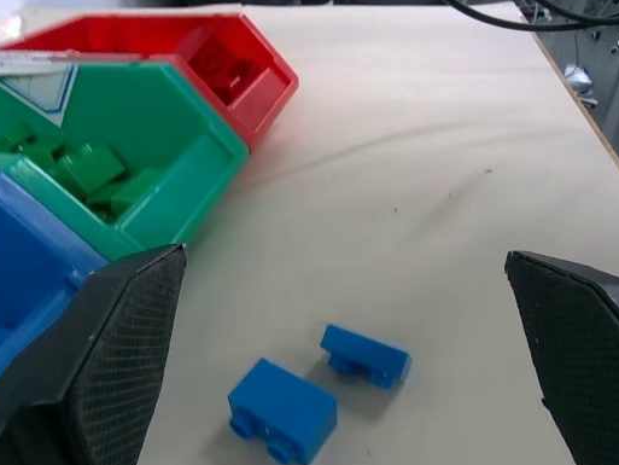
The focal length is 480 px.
<question>Now find how far the surface at 372,155 is from the surface at 476,210.
[A] 3.3 in [B] 1.6 in [C] 7.0 in</question>
<answer>A</answer>
<question>Estimate how far the surface at 281,413 lies from the surface at 229,21 in the physical scene.
[A] 10.7 in [B] 20.3 in [C] 5.6 in</question>
<answer>A</answer>
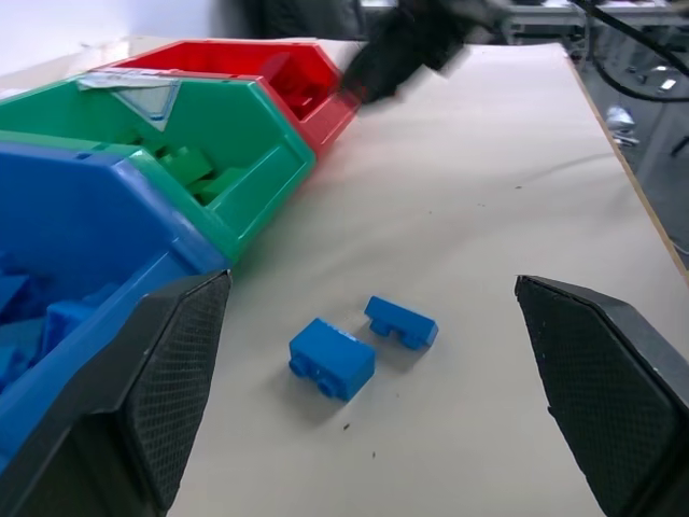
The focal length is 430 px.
<question>Now find how far the surface at 87,95 is from the surface at 615,437.
[A] 13.7 in [B] 34.7 in [C] 21.8 in</question>
<answer>A</answer>
<question>Estimate how far the surface at 127,181 lies from the surface at 298,109 in the physical scene.
[A] 6.6 in [B] 3.8 in</question>
<answer>A</answer>
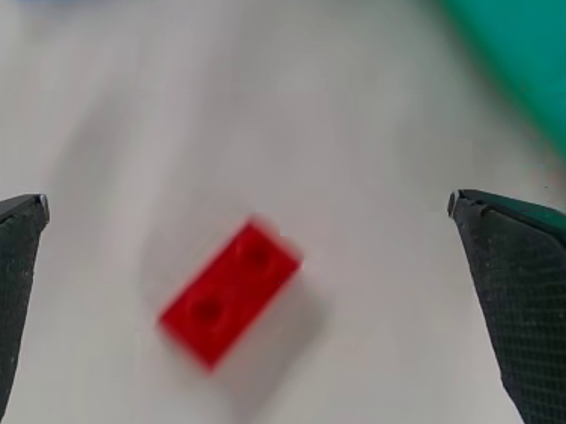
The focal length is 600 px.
<question>Now find how far the surface at 33,102 is from the surface at 252,238.
[A] 12.6 in [B] 6.0 in [C] 2.8 in [D] 26.7 in</question>
<answer>C</answer>
<question>Estimate how far the surface at 175,152 lies from the surface at 211,284 in the physical scene.
[A] 1.5 in [B] 0.4 in [C] 0.2 in [D] 0.7 in</question>
<answer>A</answer>
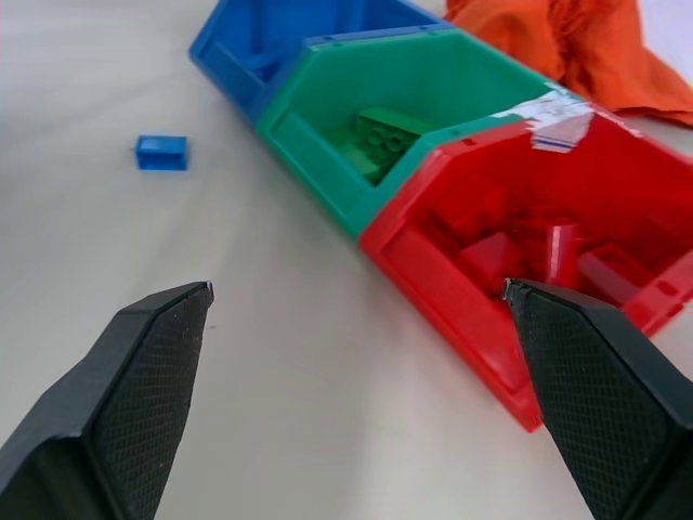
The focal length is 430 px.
<question>Now find how far the surface at 68,395 is from the surface at 180,340.</question>
<answer>0.9 in</answer>
<question>Estimate how far the surface at 289,130 lies from the surface at 650,375 in the physical scene.
[A] 9.2 in [B] 5.3 in</question>
<answer>A</answer>
